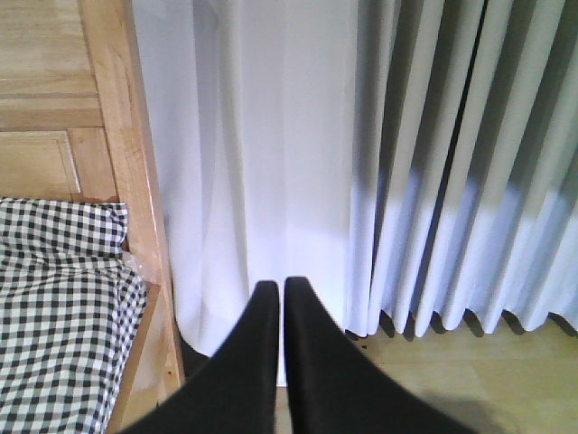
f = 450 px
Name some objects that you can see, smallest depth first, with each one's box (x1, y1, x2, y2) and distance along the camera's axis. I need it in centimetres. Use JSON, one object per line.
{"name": "black white checkered mattress", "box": [0, 198, 145, 433], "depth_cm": 67.9}
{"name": "wooden bed frame", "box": [0, 0, 183, 432], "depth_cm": 77.7}
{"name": "white curtain", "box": [134, 0, 578, 354], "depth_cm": 105.1}

